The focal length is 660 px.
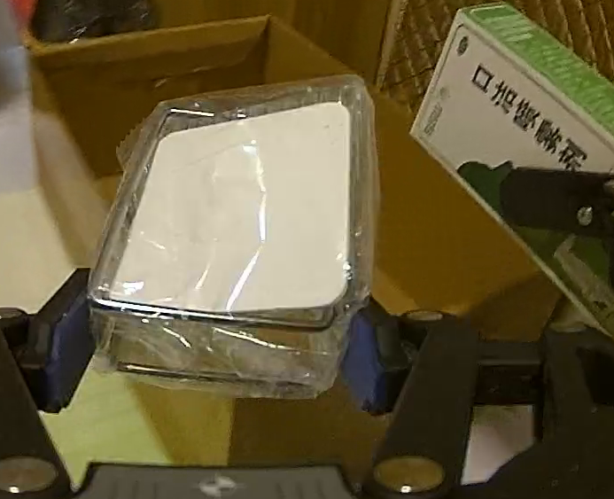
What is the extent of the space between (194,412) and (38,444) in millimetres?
219

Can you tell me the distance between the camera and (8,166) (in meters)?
0.536

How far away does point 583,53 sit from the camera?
2.323ft

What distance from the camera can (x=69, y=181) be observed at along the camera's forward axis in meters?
0.378

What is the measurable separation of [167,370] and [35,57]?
381 mm

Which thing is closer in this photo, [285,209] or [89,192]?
[285,209]

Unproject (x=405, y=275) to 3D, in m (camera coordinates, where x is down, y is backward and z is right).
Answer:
(0.019, -0.463, 0.069)

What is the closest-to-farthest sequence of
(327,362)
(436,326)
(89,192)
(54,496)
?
(54,496) < (436,326) < (327,362) < (89,192)

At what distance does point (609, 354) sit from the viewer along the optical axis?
9.0cm

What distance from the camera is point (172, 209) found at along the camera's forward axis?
14.5 centimetres

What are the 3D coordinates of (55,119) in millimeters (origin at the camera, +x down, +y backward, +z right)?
(-77, -378, -153)

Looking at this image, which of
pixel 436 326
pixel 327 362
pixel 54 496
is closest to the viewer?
pixel 54 496

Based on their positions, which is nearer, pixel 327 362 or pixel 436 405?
pixel 436 405

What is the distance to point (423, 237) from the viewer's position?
43.8 centimetres

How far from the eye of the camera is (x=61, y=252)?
1.546ft

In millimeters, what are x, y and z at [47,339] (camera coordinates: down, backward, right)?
(16, -103, -42)

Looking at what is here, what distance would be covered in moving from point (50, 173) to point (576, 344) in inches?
16.00

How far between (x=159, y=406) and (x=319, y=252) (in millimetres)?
228

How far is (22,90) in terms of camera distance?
2.079 ft

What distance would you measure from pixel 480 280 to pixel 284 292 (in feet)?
0.955

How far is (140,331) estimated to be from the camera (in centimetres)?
12.9

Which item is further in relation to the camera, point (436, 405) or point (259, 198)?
point (259, 198)

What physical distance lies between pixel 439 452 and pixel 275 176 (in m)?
0.090
